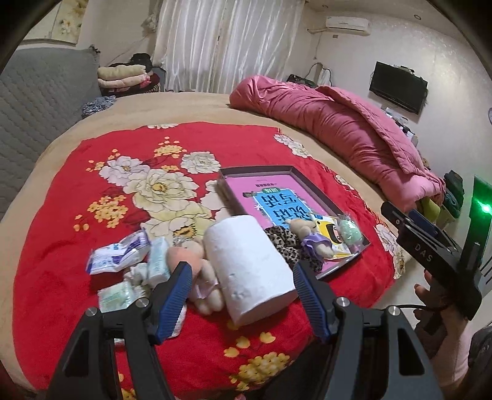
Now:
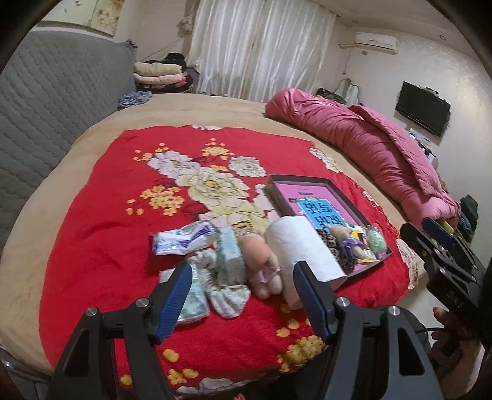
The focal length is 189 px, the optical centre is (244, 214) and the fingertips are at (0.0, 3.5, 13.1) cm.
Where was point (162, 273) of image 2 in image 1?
[100, 292]
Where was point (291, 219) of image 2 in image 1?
[230, 222]
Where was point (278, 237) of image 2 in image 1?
[214, 244]
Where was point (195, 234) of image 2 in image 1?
[128, 248]
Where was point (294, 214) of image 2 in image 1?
[242, 213]
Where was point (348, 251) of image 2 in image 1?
[310, 251]
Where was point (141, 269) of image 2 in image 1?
[84, 289]
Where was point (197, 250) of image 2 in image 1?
[131, 266]
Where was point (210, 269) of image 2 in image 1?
[143, 286]
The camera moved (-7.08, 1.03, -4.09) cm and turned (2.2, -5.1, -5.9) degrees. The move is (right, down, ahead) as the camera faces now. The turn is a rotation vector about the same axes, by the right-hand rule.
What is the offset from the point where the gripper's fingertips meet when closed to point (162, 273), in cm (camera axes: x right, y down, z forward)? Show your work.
In image 1: (100, 292)
Lens distortion: too large to triangulate
Estimated depth ~ 22.8 cm
Right of the camera ~ -10.9 cm
Down from the camera ~ 7.9 cm
From the fingertips = (right, down, depth) - fingertips = (-10.9, 7.9, 22.8) - (0.0, 3.5, 13.1) = (-10.9, 4.4, 9.7) cm
If I closed now, would that point be between the fingertips? no
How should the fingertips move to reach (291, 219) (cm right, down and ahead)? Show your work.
In image 1: (230, 222)
Lens distortion: small
Without the rotation = (230, 222) rotated by (-2.2, 5.1, 5.9) degrees = (246, 229)
Disparity in x = 246 - 291 = -45 px
Pixels from centre = 246 - 244 = 2 px
Depth = (focal length * move right - pixels from centre * move ahead) / disparity = (189 * (-7.08) - 2 * (-4.09)) / (-45) = (-1338.12 - (-8.18)) / (-45) = -1329.94 / (-45) = 29.6 cm
Right of the camera ~ 7.7 cm
Down from the camera ~ 0.7 cm
From the fingertips = (right, down, depth) - fingertips = (7.7, 0.7, 29.6) - (0.0, 3.5, 13.1) = (7.7, -2.8, 16.5) cm
If I closed now, would that point be between the fingertips? no
